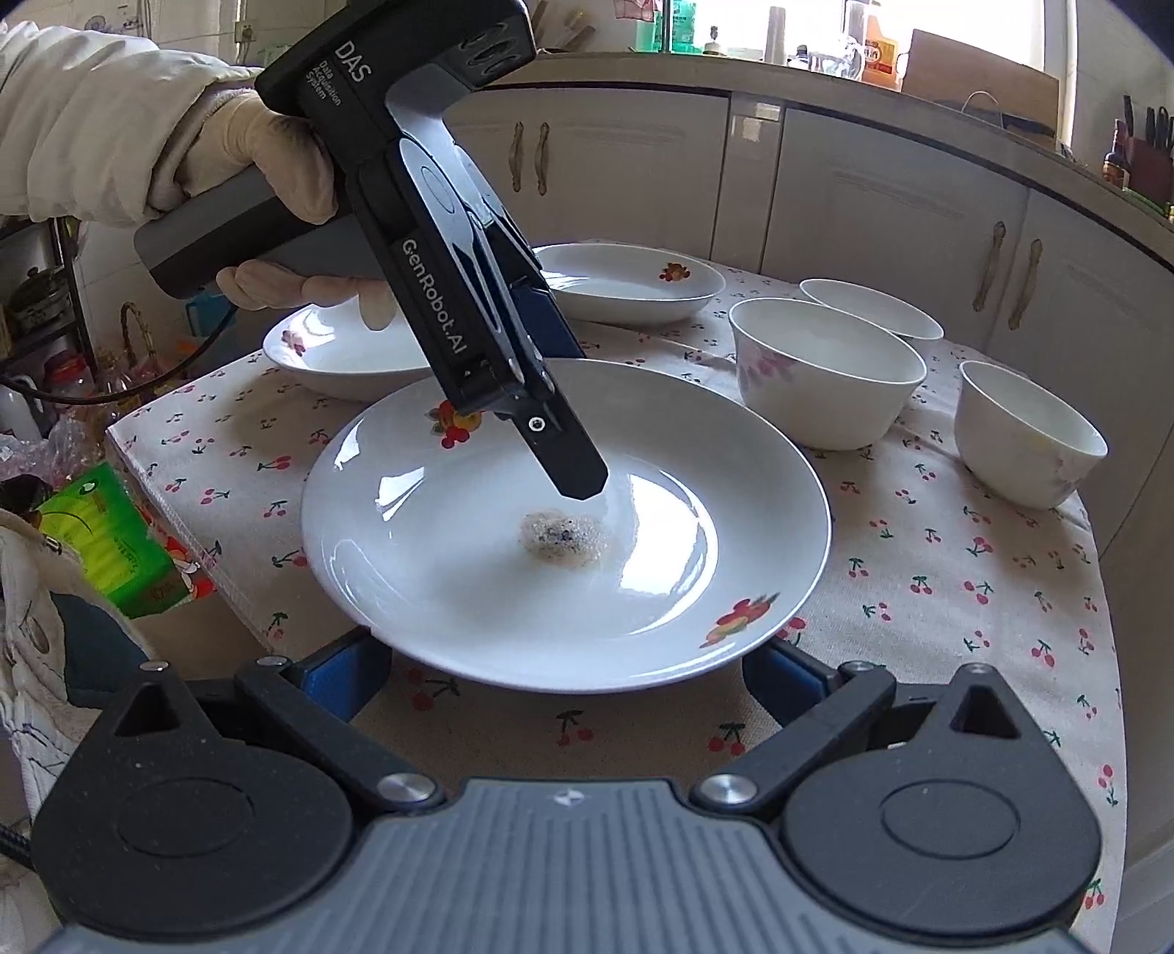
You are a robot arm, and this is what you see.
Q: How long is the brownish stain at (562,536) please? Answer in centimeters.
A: 2.8 cm
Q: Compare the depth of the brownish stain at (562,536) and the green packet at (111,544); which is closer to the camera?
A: the brownish stain
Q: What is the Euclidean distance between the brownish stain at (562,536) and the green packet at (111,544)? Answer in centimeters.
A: 60.2 cm
